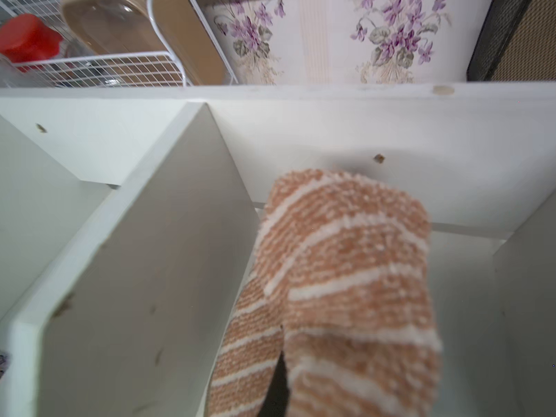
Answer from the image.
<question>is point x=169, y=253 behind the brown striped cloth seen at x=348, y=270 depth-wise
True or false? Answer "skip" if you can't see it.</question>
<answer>true</answer>
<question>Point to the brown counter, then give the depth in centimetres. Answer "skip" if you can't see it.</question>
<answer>skip</answer>
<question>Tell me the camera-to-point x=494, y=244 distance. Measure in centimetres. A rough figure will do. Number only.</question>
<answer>15</answer>
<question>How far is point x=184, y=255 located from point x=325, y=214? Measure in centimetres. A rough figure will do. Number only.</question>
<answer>8</answer>
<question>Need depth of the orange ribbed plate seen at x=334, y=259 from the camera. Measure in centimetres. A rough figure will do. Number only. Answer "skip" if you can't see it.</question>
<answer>skip</answer>
